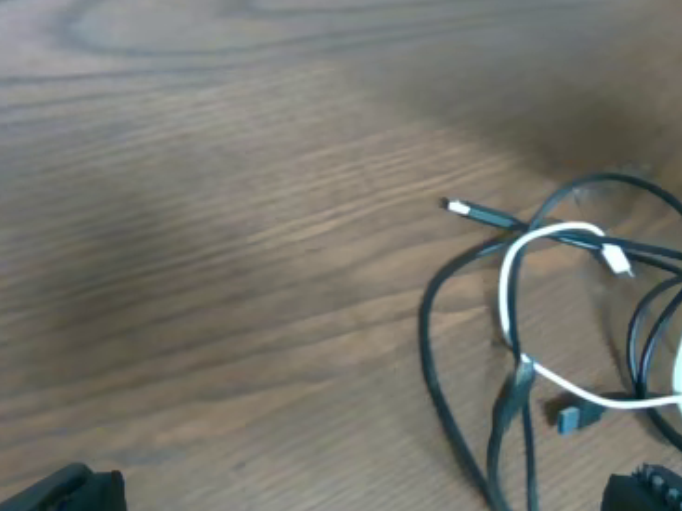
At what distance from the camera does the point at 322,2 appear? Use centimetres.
The depth is 41.8 cm.
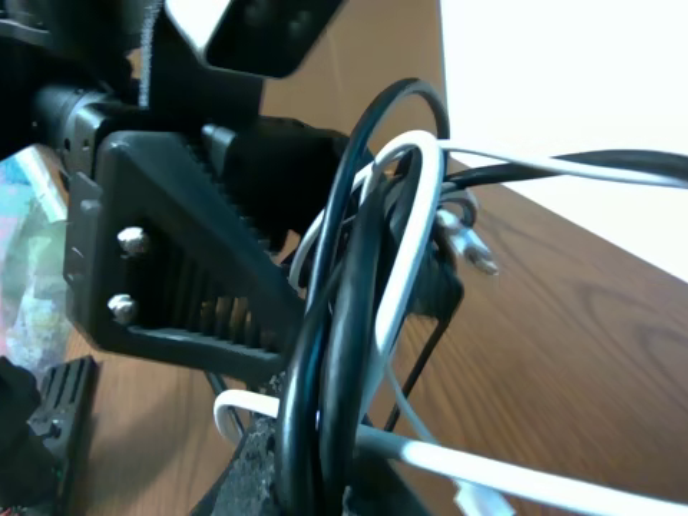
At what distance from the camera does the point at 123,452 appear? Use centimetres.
The depth is 49.5 cm.
